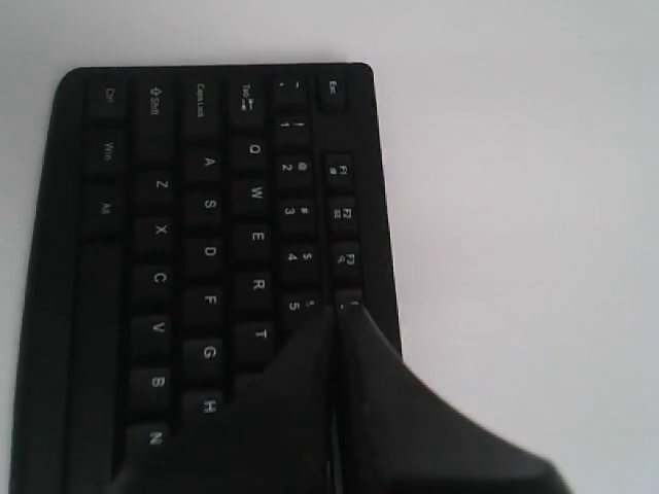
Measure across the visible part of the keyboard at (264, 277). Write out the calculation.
Physical size ≈ 14.6 cm
Opposite edges: (28, 282), (393, 275)
Apparent size = √((393 - 28)² + (282 - 275)²) = 365 px
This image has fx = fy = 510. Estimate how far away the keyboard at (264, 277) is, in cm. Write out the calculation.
Depth = focal length · physical size / apparent size = 510 · 14.6 / 365 = 20.4 cm
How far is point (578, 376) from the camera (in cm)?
21.9
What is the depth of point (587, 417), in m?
0.215
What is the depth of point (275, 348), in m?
0.199
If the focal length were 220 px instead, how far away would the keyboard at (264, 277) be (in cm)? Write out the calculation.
Depth = focal length · physical size / apparent size = 220 · 14.6 / 365 = 8.8 cm
